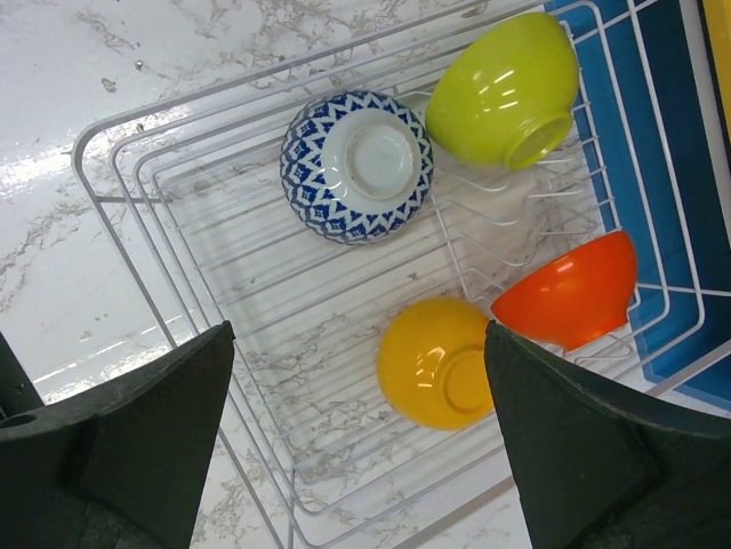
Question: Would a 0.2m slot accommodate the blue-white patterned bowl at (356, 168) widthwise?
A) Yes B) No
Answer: A) Yes

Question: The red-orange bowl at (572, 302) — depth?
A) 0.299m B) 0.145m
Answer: A) 0.299m

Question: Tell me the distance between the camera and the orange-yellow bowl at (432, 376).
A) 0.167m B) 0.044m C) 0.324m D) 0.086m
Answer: C) 0.324m

